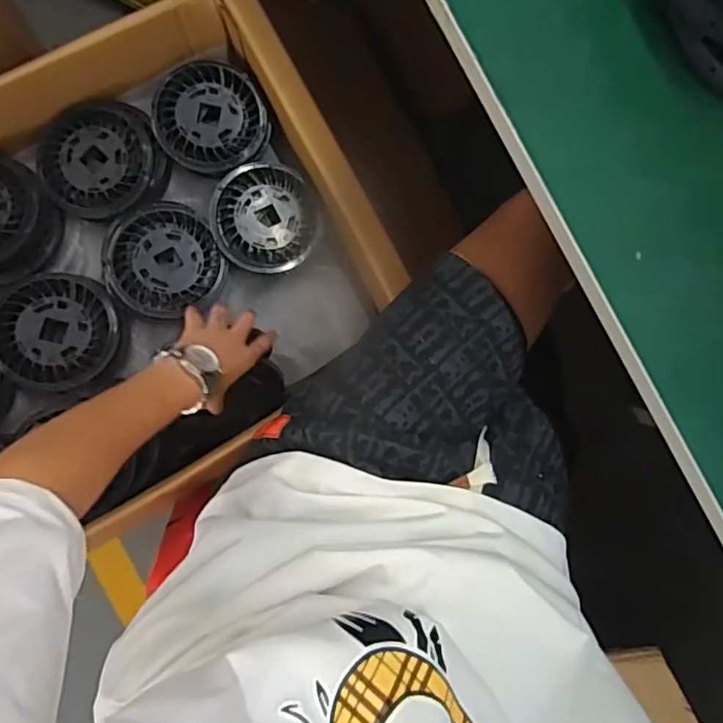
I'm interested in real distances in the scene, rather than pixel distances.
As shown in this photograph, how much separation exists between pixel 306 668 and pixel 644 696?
61.8cm

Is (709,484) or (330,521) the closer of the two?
(709,484)

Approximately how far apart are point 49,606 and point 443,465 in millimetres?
263

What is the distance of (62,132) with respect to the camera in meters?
0.705

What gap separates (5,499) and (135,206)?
1.464ft

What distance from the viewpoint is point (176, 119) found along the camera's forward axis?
2.291 feet

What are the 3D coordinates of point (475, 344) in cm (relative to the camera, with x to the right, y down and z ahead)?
(9.5, -1.7, 46.3)

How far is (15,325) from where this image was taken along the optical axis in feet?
2.276

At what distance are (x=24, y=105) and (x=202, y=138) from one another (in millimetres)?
204

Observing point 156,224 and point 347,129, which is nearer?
point 156,224

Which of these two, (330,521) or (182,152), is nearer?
(330,521)

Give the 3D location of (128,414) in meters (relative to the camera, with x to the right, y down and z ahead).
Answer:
(-0.195, 0.041, 0.508)

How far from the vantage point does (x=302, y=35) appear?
45.08 inches

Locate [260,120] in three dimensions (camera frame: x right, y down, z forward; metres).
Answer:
(-0.127, -0.311, 0.705)

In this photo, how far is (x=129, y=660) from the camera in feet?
1.373

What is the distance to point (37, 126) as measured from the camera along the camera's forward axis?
28.30 inches

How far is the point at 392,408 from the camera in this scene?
45.2 centimetres

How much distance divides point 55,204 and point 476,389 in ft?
1.901

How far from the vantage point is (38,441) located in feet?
1.486

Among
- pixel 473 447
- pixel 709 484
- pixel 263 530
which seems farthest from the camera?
pixel 473 447

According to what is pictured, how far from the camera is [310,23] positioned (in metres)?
1.129

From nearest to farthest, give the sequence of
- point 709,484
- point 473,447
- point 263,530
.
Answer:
point 709,484
point 263,530
point 473,447

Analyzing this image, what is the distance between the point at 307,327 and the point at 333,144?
0.828ft
